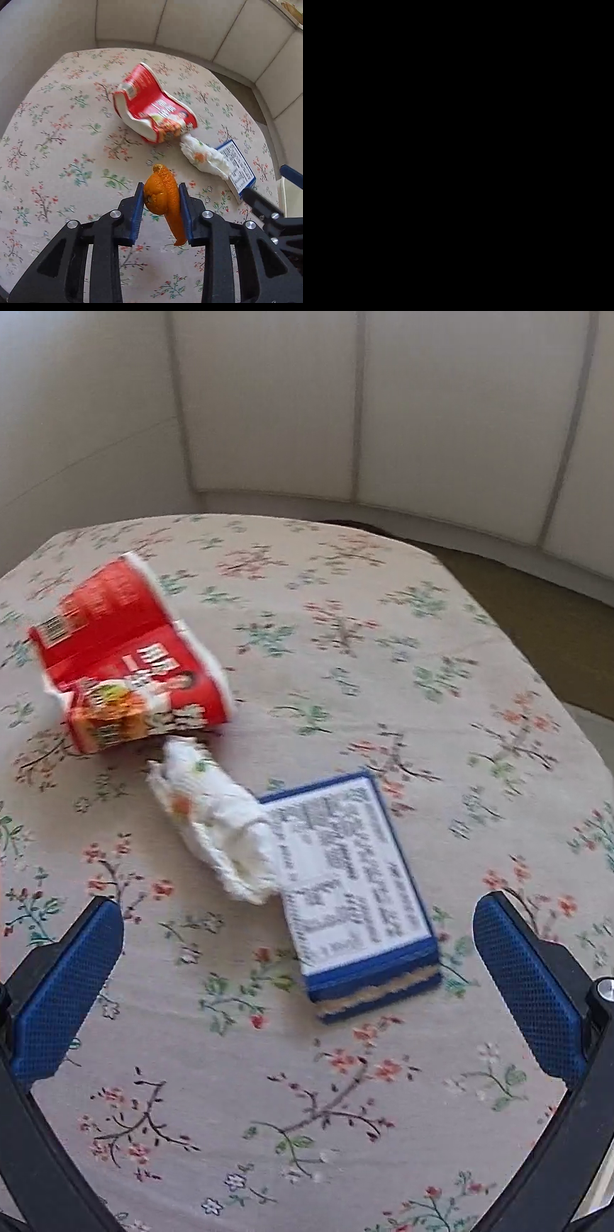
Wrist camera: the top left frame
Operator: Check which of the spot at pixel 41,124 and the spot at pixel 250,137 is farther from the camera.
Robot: the spot at pixel 250,137
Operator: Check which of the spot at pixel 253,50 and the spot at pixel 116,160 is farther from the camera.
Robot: the spot at pixel 253,50
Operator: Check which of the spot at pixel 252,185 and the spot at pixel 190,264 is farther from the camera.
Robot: the spot at pixel 252,185
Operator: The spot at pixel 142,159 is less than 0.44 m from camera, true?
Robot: yes
